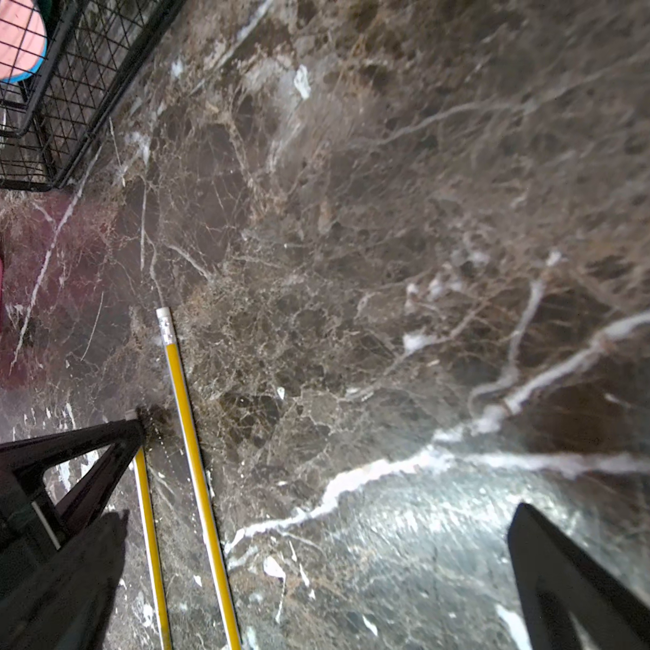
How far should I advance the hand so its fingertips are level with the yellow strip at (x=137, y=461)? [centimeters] 12.1
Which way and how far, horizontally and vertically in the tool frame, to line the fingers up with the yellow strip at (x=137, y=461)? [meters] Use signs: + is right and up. -0.114, -0.100
